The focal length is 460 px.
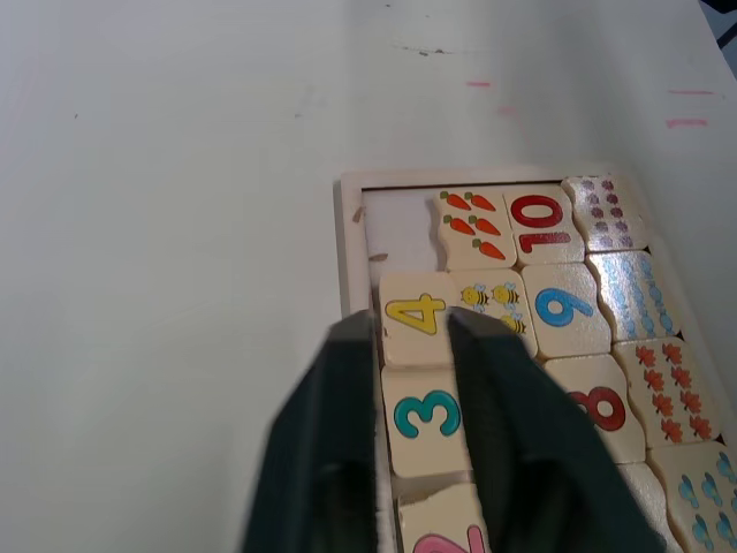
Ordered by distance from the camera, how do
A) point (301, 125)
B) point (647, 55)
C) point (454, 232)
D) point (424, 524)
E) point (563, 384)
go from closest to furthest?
point (424, 524), point (563, 384), point (454, 232), point (301, 125), point (647, 55)

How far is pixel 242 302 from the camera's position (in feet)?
0.535

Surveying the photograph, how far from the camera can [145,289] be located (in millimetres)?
163

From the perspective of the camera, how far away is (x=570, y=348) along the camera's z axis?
15.9 cm

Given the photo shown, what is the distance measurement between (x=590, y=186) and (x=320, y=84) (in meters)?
0.128

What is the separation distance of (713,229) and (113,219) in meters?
0.246

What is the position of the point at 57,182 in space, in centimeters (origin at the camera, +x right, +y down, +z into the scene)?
(-12.5, -3.7, 18.0)

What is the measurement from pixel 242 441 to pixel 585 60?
23.7cm

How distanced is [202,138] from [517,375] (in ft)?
0.558

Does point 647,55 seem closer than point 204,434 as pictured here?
No

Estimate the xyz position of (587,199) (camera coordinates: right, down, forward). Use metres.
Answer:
(0.091, -0.031, 0.187)

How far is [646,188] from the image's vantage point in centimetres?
19.7

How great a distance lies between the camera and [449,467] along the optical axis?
0.458 feet

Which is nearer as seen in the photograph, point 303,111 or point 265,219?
point 265,219

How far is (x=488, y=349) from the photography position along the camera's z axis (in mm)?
79

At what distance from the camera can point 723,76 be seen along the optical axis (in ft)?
0.750

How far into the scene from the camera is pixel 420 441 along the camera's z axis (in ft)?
0.467

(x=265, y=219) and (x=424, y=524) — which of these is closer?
(x=424, y=524)

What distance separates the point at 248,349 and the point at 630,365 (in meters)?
0.133

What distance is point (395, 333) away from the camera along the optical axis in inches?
6.17

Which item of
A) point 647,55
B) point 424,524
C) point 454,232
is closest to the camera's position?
point 424,524

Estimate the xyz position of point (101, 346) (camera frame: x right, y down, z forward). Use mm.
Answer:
(-91, 24, 153)

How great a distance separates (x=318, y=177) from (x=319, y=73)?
6.1cm
